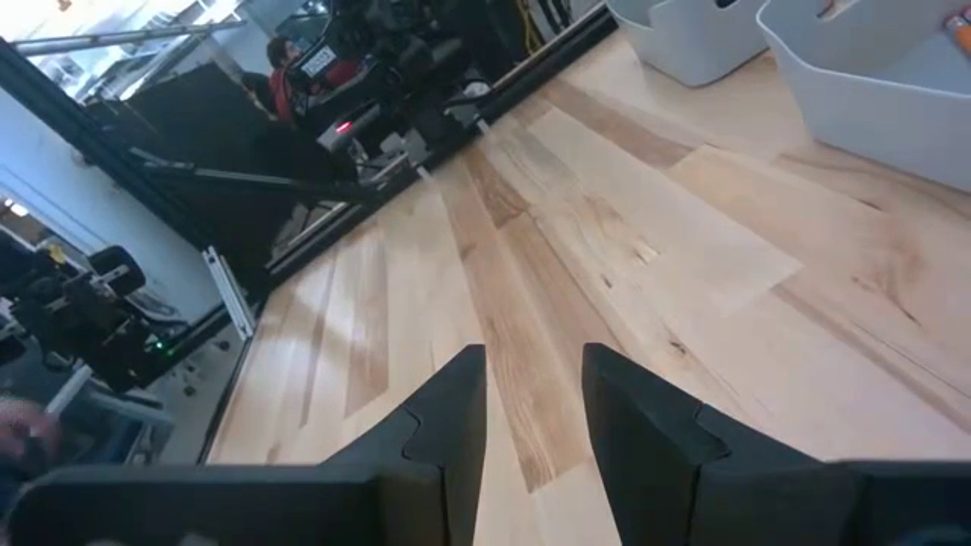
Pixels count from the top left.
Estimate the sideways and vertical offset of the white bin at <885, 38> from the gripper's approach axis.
right: 8.9 in / up: 3.4 in
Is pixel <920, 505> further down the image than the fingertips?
yes
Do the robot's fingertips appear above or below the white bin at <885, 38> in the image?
below
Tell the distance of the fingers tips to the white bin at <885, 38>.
roughly 13.1 in
